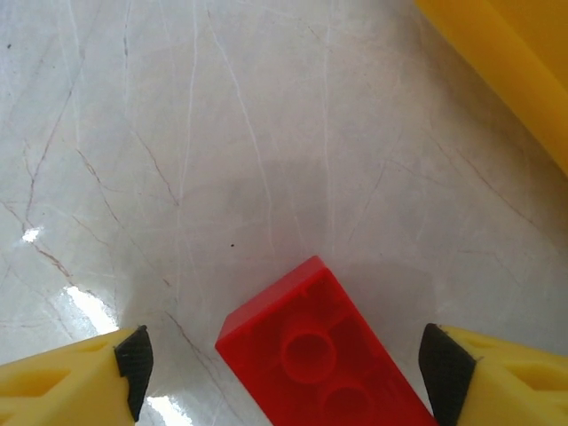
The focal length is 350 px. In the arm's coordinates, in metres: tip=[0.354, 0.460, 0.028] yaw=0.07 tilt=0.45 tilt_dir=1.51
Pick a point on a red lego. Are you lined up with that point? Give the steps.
Red lego: at (319, 356)
Spot straight below the gripper: (285, 345)
Error right in the image ~ 0.007 m
Error up in the image ~ 0.003 m
Image right, in the arm's axes = (cos(yaw), sin(yaw)) = (cos(0.07), sin(0.07)) = (0.998, 0.070)
Image up, in the arm's axes = (-sin(yaw), cos(yaw)) = (-0.070, 0.998)
Move = error right * image right + error up * image up = 0.007 * (0.998, 0.070) + 0.003 * (-0.070, 0.998) = (0.007, 0.003) m
New position = tip + move = (0.354, 0.460) + (0.007, 0.003) = (0.361, 0.463) m
Distance to move = sqrt(0.007**2 + 0.003**2) = 0.008 m
Lined up (within 0.02 m)? 0.008 < 0.02, so yes
